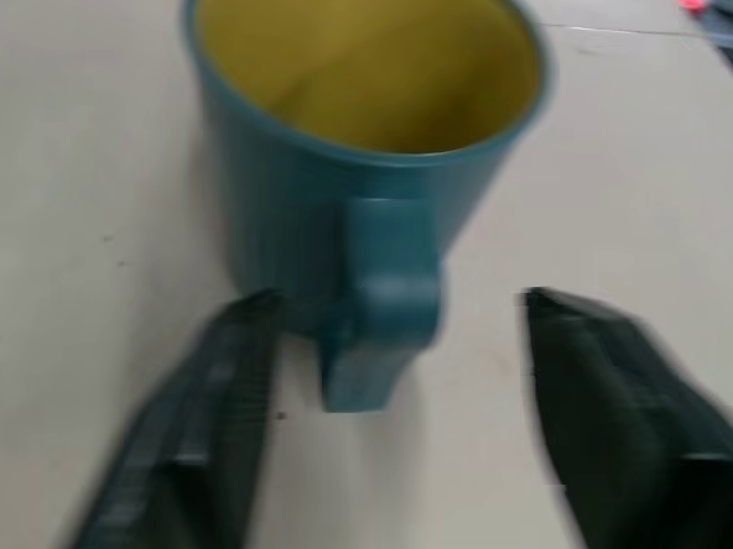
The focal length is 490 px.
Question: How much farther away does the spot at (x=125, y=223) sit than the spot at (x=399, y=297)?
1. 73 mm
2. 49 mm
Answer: 1

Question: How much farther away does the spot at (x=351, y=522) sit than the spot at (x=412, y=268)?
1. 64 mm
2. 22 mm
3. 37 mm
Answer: 3

